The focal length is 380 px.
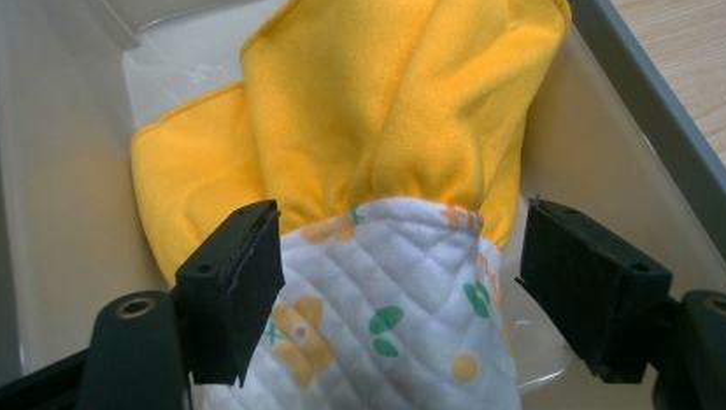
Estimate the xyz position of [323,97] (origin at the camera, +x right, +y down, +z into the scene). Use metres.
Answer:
(-0.013, -0.035, 0.124)

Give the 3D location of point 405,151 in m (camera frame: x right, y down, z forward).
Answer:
(0.011, -0.013, 0.096)

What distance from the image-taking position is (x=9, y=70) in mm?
125

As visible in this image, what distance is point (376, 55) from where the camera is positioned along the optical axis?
0.103 m

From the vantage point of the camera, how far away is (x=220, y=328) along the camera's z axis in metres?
0.068

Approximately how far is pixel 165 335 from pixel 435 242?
63mm

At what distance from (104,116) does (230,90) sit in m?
0.065

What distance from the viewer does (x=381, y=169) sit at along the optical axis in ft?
0.329

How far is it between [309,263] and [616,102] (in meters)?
0.114

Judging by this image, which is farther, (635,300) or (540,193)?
(540,193)

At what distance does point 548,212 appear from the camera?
89 millimetres

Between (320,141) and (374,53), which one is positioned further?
(320,141)

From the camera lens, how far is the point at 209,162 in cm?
15.3

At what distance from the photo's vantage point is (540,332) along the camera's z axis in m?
0.173

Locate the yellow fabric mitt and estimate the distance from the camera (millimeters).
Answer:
[386, 106], 101 millimeters

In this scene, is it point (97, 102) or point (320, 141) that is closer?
point (320, 141)

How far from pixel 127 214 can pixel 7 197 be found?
56 mm

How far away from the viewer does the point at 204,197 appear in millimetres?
145
